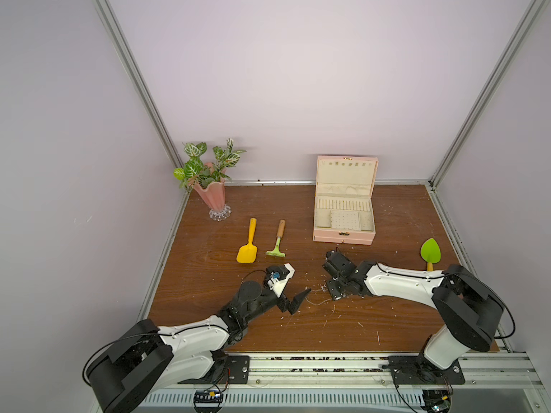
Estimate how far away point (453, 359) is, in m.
0.573
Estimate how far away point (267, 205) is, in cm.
116.4
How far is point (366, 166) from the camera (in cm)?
101.0
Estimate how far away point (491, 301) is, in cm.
47.4
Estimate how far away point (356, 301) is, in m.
0.878
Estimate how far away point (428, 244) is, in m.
1.011
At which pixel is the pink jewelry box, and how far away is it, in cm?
(345, 210), 104.9 cm
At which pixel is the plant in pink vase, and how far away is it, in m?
(209, 179), 0.966 m
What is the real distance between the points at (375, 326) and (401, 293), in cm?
33.5
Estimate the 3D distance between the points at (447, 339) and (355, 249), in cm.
49.0
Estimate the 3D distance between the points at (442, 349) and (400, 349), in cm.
23.7
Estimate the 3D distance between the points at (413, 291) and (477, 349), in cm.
13.5
